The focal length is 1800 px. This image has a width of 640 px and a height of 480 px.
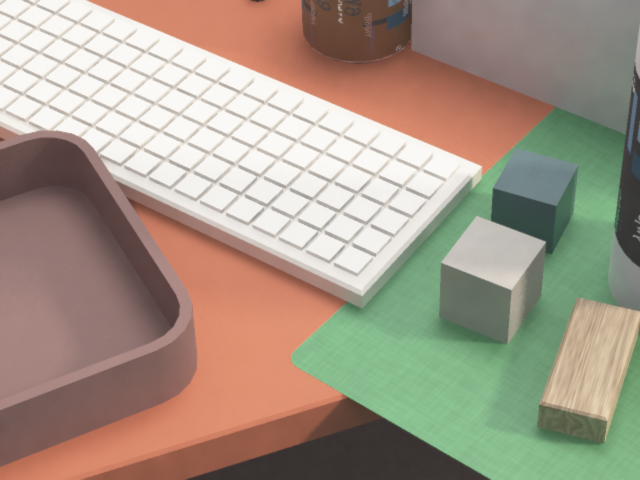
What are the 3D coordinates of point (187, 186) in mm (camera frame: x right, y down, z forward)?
(-78, -32, 1063)

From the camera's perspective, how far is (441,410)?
37.61 inches

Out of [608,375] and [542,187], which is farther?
[542,187]

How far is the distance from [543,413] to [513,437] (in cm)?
2.1

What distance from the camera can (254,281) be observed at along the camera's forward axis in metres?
1.03

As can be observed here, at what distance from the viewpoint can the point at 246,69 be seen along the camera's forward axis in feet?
3.76

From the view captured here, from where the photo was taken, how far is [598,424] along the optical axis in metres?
0.93

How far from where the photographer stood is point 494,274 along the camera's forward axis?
968 mm

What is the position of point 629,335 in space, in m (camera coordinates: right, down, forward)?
(0.166, 0.051, 0.963)

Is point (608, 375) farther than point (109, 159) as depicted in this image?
No

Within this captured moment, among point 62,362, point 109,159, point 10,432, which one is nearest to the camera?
point 10,432

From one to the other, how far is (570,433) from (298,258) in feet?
0.62

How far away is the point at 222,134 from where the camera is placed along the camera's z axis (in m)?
1.10

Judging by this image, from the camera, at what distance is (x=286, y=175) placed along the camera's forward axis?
1068mm

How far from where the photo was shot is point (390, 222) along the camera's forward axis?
103.7cm

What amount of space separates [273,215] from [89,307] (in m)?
0.12

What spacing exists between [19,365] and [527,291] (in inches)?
11.06
